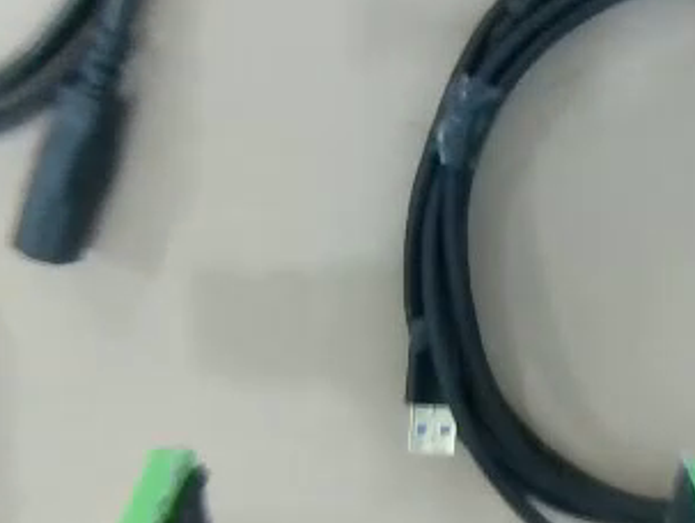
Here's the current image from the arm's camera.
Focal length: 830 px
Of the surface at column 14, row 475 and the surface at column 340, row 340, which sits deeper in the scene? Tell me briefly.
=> The surface at column 14, row 475, it's more distant.
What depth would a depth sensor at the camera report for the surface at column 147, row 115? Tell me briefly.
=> The surface at column 147, row 115 sits about 21.6 cm away.
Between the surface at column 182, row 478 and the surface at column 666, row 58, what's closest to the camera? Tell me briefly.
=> The surface at column 182, row 478 is nearer the lens.
